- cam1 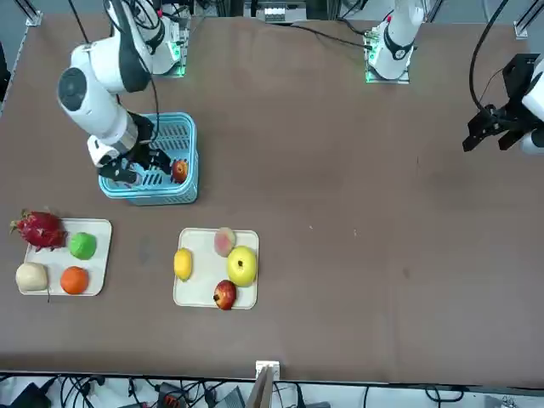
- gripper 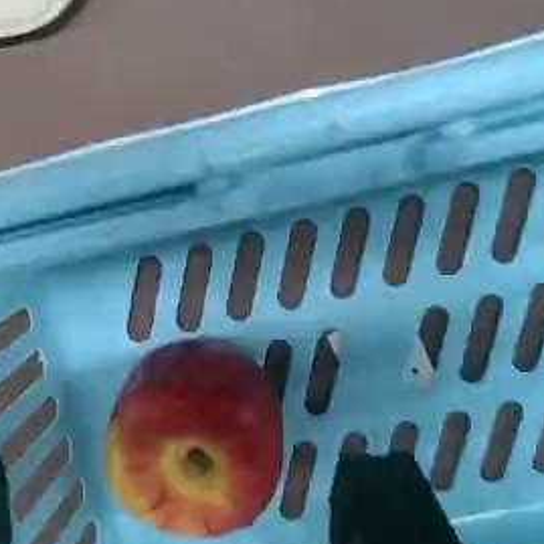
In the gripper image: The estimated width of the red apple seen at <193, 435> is 6.2 cm.
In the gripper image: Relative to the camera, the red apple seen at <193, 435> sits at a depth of 27.2 cm.
